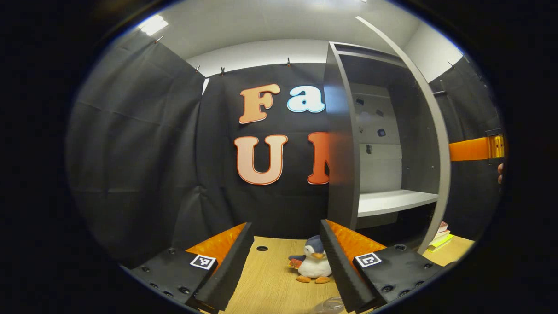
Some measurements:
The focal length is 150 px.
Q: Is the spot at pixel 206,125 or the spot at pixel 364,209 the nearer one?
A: Looks like the spot at pixel 364,209.
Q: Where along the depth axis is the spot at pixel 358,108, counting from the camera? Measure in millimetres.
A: Somewhere near 613 mm.
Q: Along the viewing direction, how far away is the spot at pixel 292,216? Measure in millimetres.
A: It's 752 mm away.
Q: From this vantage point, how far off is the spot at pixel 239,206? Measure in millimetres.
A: Approximately 818 mm.
